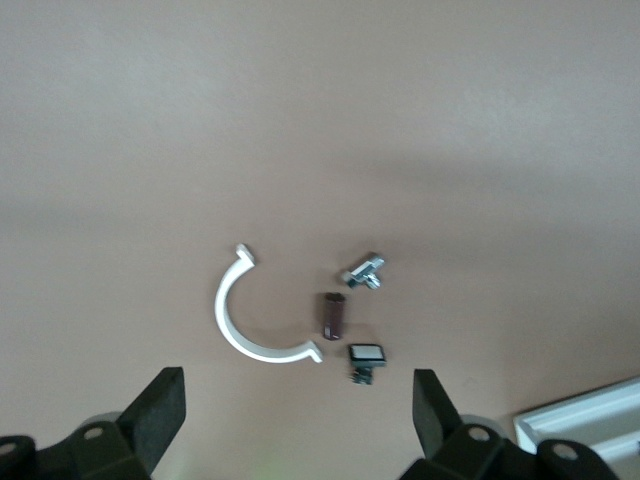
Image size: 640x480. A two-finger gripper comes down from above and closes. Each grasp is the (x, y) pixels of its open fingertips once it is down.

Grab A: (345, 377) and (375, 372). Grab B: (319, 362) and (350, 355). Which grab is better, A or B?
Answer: A

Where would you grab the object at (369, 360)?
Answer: [[343, 362], [388, 357]]

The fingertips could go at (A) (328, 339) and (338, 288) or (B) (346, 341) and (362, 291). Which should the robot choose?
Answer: A

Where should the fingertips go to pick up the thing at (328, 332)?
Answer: [[316, 314], [349, 314]]

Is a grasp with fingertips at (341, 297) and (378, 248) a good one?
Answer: No

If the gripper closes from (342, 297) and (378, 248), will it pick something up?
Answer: No

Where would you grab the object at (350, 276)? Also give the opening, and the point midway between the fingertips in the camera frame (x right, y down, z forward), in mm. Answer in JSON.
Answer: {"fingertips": [[355, 257], [376, 290]], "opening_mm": 59, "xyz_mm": [60, 41, 535]}

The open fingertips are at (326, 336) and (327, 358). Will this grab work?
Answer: No

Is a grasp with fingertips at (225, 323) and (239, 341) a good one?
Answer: No

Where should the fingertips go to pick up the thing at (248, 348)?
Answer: [[223, 338], [242, 326]]

